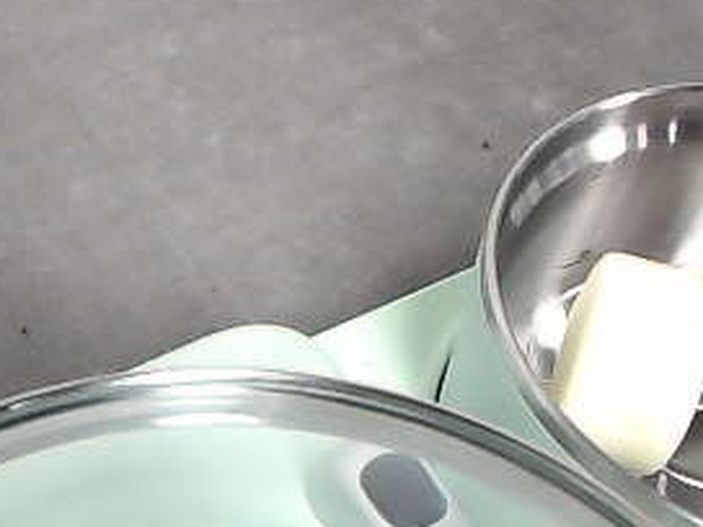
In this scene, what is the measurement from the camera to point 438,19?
1.956 feet

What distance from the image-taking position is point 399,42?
582 millimetres

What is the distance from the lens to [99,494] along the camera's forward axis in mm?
179

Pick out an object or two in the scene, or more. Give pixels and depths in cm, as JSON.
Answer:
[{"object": "smooth cream-white oblong bun", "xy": [637, 360], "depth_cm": 33.3}]

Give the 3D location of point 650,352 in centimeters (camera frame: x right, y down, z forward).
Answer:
(8.3, 2.5, 33.5)

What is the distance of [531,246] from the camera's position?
0.350 m

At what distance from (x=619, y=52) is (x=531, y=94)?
0.056m

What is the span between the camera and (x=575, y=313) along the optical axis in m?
0.345

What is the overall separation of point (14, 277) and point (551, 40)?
11.36 inches

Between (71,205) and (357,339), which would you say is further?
(71,205)

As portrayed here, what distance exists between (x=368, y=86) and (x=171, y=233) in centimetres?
12.8

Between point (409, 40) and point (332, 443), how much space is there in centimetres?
42.2

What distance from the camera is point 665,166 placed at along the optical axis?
0.367 metres

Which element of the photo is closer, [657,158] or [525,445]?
[525,445]

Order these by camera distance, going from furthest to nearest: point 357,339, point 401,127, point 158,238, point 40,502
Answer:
point 401,127 → point 158,238 → point 357,339 → point 40,502

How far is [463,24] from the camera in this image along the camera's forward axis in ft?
1.954

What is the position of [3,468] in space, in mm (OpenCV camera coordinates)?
(-53, 31, 172)

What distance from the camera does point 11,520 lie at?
0.177 m
